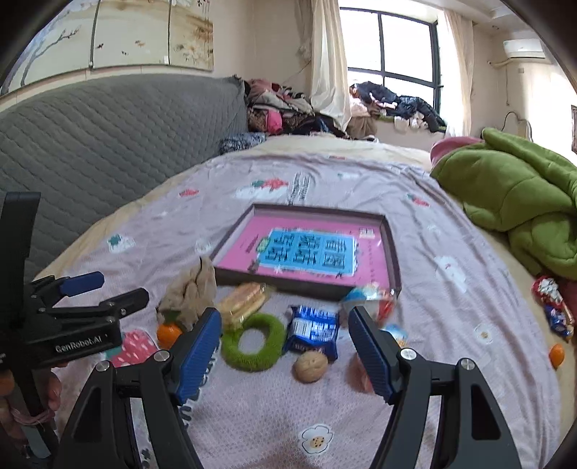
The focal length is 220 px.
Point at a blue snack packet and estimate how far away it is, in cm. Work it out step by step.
Pixel: (313, 329)
Edge pixels: (287, 328), (337, 337)
Size in the image = √((337 - 287)² + (337 - 328)²) = 51 px
Actual size ≈ 5.6 cm
Depth = focal length · actual size / size in the image = 220 · 5.6 / 51 = 24.2 cm
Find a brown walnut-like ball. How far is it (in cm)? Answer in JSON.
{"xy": [311, 365], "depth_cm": 19.9}
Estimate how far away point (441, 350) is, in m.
0.205
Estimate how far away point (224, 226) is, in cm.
47.2
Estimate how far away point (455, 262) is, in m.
0.342
